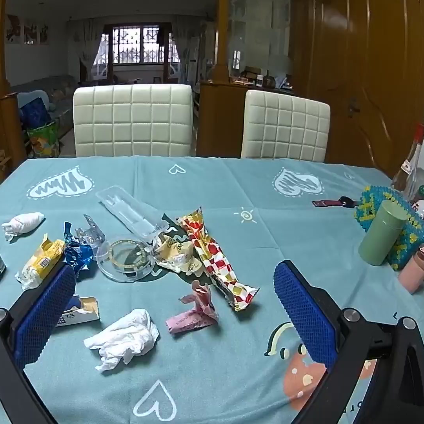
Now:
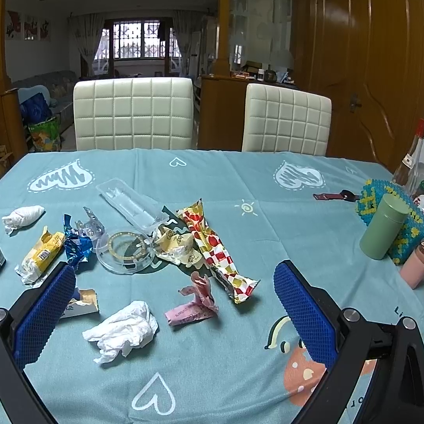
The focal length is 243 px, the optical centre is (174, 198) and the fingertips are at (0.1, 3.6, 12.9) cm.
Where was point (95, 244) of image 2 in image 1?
[96, 251]
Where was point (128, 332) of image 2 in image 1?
[129, 340]
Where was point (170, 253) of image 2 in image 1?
[171, 261]
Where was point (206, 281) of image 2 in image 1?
[206, 290]
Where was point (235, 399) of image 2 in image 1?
[235, 405]
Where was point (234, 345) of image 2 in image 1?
[235, 351]
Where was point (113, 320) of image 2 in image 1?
[115, 328]
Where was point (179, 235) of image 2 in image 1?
[179, 244]
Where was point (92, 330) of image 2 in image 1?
[93, 337]
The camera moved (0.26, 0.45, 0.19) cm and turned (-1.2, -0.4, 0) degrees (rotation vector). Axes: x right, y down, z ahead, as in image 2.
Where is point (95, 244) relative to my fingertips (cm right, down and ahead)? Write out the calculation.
Same point in image 1: (96, 251)
Lens distortion: small
With the camera's turn undone = (96, 251) rotated by (1.2, 0.4, 0) degrees = (98, 246)
Disparity in x = 98 - 95 = 3 px, too small to triangulate
Estimated depth: about 34.4 cm
Right of the camera: about -11.7 cm
Down from the camera: about 6.7 cm
Offset = (right, down, depth) - fingertips = (-11.7, 6.7, 34.4) - (0.1, 3.6, 12.9) = (-11.8, 3.1, 21.5) cm
Between the fingers? no
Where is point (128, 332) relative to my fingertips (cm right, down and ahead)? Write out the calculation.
Same point in image 1: (129, 340)
Lens distortion: too large to triangulate
Estimated depth: about 22.9 cm
Right of the camera: about -5.0 cm
Down from the camera: about 14.4 cm
Offset = (right, down, depth) - fingertips = (-5.0, 14.4, 22.9) - (0.1, 3.6, 12.9) = (-5.1, 10.8, 10.0) cm
Between the fingers? no
